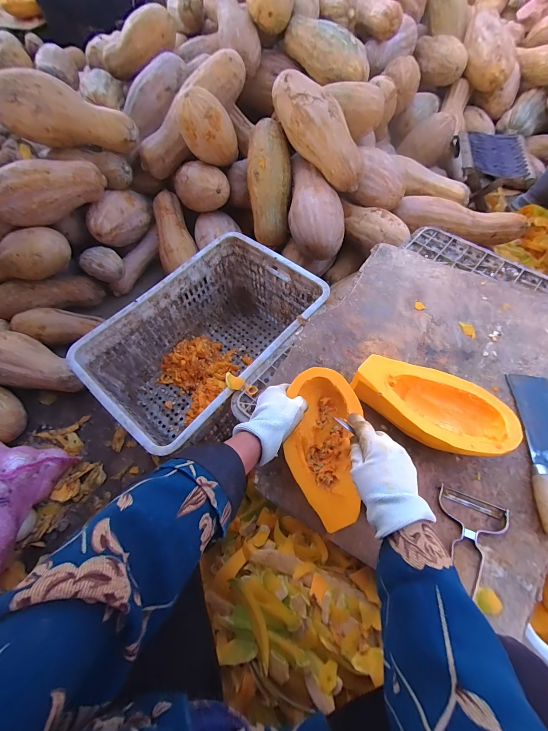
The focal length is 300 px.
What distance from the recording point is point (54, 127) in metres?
0.790

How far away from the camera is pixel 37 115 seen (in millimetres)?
769

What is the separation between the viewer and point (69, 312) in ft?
3.120

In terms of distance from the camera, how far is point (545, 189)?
112.7cm

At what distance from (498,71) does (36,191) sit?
5.056ft

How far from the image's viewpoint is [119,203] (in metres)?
0.923

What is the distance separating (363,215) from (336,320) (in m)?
0.448

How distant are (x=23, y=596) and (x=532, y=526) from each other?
1.948 feet

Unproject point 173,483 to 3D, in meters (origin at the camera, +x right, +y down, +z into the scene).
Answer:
(-0.103, 0.121, 0.307)

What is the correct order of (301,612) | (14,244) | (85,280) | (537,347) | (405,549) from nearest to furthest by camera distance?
(405,549), (301,612), (537,347), (14,244), (85,280)

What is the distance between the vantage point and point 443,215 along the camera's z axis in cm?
90.0

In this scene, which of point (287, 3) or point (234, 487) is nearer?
point (234, 487)

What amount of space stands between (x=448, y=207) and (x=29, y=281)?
4.197 feet

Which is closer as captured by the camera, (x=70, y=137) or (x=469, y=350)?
(x=469, y=350)

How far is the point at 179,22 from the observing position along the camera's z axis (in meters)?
1.025

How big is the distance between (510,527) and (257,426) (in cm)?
39.9

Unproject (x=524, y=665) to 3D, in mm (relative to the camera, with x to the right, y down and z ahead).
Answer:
(254, 303, 303)

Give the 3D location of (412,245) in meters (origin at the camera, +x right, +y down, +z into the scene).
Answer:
(0.344, -0.297, 0.741)

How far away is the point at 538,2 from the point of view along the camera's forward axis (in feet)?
4.866

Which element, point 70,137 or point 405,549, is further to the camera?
point 70,137

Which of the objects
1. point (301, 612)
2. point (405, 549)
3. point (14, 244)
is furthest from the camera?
point (14, 244)

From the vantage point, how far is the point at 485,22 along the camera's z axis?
3.622 ft

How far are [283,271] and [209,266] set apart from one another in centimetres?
20.1
